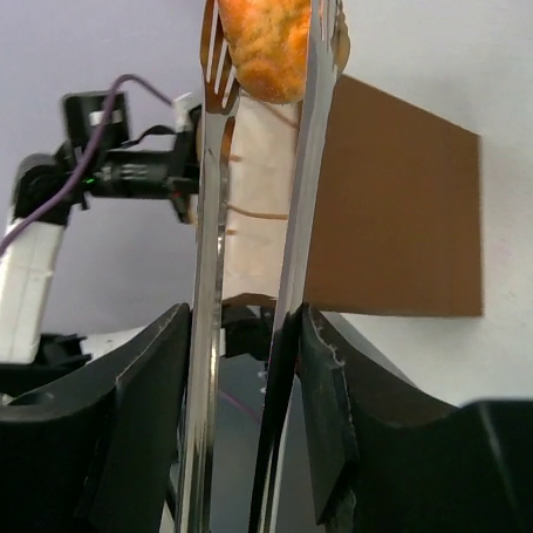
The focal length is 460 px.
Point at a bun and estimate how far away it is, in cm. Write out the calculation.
Location: (262, 5)
Endpoints: (225, 37), (307, 37)
Size in the image = 307 - 225 = 82 px
Physical size ≈ 2.7 cm
Distance from the camera = focal length · physical size / size in the image = 460 · 2.7 / 82 = 15.1 cm
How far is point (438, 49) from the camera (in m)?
0.595
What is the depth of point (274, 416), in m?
0.138
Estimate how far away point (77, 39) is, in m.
0.721
